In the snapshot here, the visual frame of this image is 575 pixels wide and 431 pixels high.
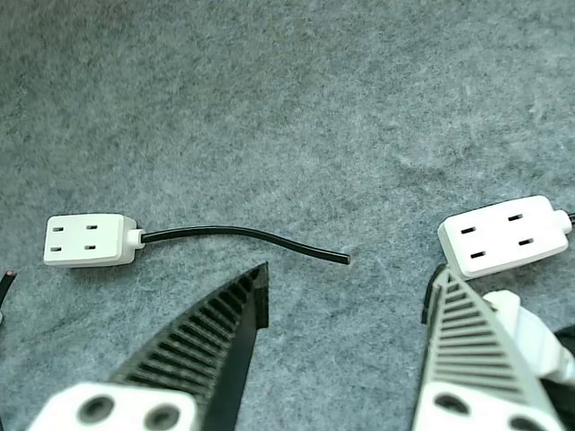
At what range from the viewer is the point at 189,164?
23.8cm

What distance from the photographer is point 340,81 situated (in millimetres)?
228

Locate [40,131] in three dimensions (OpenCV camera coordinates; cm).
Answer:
(-15.7, -5.2, 26.9)

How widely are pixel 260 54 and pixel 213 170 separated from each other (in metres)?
0.07

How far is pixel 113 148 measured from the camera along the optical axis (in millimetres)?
252

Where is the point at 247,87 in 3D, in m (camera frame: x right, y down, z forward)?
(-0.019, -0.073, 0.240)

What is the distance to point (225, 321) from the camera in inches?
4.06

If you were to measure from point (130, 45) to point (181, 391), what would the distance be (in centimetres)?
24.7

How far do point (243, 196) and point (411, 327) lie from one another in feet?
0.36

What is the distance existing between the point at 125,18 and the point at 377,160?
7.55 inches

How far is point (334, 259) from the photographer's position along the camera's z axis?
8.15 inches

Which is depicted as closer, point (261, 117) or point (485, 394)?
point (485, 394)

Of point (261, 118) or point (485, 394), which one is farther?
point (261, 118)

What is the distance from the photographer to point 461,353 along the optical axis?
0.09 m

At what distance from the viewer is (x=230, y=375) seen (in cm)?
9.5

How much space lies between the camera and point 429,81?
0.22 metres

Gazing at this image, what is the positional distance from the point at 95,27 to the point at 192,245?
169 mm

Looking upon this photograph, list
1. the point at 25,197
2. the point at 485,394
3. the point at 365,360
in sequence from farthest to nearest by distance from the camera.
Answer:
the point at 25,197
the point at 365,360
the point at 485,394

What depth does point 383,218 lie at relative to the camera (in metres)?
0.21

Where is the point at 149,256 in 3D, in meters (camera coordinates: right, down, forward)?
(-0.074, 0.025, 0.230)

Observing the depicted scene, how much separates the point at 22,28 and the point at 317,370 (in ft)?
1.00

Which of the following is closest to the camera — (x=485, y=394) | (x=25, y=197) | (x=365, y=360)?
(x=485, y=394)
